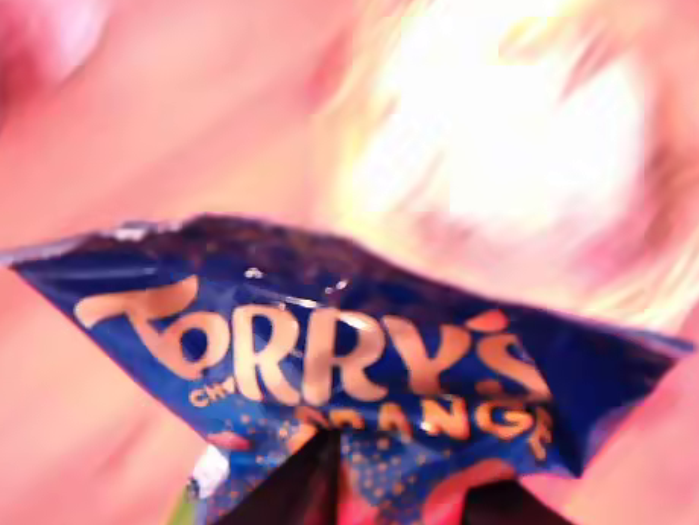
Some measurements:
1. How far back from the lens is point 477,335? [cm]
It's roughly 10.2 centimetres from the lens.
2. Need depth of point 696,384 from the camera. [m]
Close to 0.358 metres.
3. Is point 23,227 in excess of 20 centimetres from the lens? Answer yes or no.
Yes.
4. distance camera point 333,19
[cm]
51.2 centimetres, roughly.
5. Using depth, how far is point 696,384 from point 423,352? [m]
Close to 0.313 metres.
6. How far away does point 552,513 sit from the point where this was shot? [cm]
It's about 9.1 centimetres away.
